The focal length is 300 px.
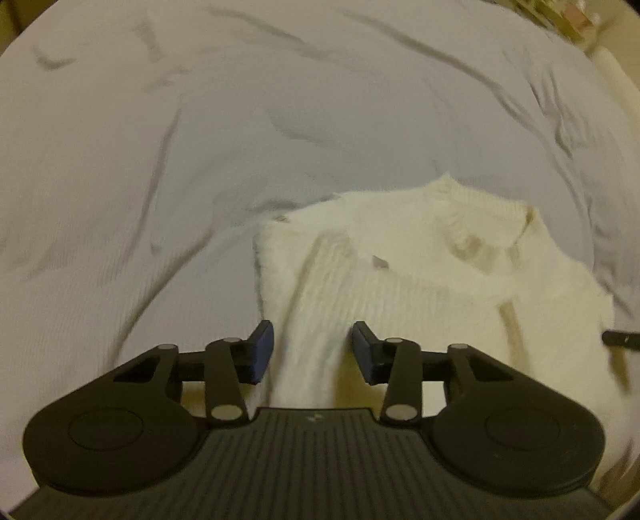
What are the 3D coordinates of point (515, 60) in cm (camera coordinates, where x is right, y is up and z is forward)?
(43.9, 44.0, 43.3)

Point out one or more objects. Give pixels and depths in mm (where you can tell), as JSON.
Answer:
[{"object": "thin dark bar", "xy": [622, 340]}, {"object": "pale grey bedsheet", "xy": [160, 180], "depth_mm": 203}, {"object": "cream knitted sweater", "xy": [420, 272]}]

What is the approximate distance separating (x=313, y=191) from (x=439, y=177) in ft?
0.420

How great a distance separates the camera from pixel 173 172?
207mm

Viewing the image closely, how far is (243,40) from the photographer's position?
27.1cm

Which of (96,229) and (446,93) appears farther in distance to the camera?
(446,93)

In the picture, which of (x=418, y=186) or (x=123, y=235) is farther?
(x=418, y=186)

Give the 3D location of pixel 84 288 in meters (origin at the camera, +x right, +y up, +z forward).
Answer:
(-0.169, -0.021, 0.167)

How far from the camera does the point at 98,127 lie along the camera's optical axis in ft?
0.661

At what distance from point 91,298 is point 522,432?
0.240 metres

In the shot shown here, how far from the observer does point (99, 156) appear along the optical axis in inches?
7.67

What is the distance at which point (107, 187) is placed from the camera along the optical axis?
190mm

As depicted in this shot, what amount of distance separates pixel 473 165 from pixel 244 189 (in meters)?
0.239

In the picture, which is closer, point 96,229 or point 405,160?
point 96,229

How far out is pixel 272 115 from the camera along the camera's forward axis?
0.801 feet

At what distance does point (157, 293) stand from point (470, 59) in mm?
563

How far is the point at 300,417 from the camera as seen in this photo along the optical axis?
62 mm

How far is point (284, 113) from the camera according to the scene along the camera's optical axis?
248 millimetres
